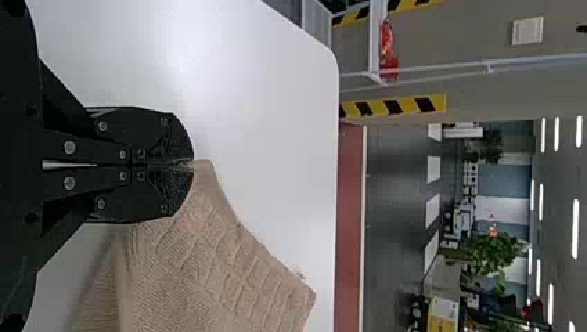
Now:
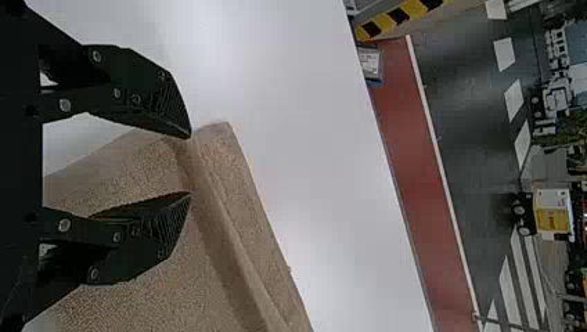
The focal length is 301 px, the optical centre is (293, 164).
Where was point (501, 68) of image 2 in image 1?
[429, 180]
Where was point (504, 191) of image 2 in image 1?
[408, 291]
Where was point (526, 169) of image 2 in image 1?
[429, 275]
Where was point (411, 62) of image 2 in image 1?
[362, 151]
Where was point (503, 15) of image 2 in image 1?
[438, 138]
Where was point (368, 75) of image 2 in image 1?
hidden
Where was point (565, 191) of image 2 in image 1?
[456, 304]
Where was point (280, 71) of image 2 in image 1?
[267, 134]
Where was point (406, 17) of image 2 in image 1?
[369, 112]
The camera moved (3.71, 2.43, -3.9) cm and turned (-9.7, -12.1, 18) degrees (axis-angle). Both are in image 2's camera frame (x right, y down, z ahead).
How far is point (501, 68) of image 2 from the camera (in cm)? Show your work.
In image 1: (429, 180)
Lens distortion: small
Without the rotation = (429, 180) rotated by (9.7, 12.1, -18) degrees = (507, 68)
Parallax in x = 507 - 501 = 6 px, too small to triangulate
Depth by eye: about 551.3 cm
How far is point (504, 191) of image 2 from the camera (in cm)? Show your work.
In image 1: (408, 291)
Lens distortion: small
Without the rotation = (408, 291) rotated by (9.7, 12.1, -18) degrees = (510, 193)
Parallax in x = 510 - 504 = 6 px, too small to triangulate
Depth by eye: about 456.8 cm
